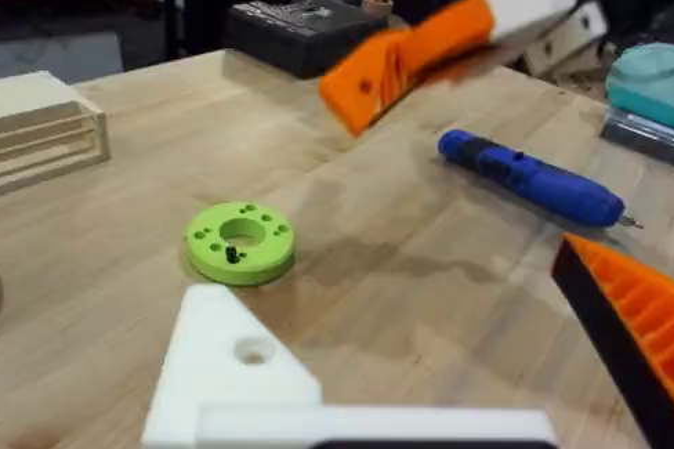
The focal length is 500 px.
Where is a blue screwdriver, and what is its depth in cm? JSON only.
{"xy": [550, 185], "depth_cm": 52.4}
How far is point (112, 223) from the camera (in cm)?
42.8
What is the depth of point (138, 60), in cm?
281.3
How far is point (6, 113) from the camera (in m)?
0.441
